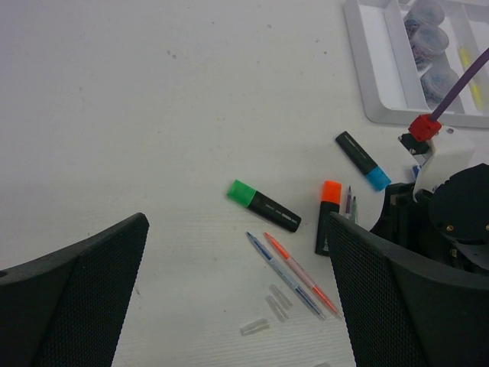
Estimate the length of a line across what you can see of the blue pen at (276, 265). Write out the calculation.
Actual size ≈ 14.5 cm
Edges: (246, 232), (323, 317)
Apparent size = √((323 - 246)² + (317 - 232)²) = 115 px
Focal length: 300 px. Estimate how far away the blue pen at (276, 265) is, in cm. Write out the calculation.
Depth = focal length × actual size / apparent size = 300 × 14.5 / 115 = 37.8 cm
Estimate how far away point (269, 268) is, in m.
0.383
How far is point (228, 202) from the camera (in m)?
0.400
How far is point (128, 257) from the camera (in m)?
0.126
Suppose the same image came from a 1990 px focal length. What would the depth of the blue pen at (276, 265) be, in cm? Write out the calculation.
Depth = focal length × actual size / apparent size = 1990 × 14.5 / 115 = 250.9 cm
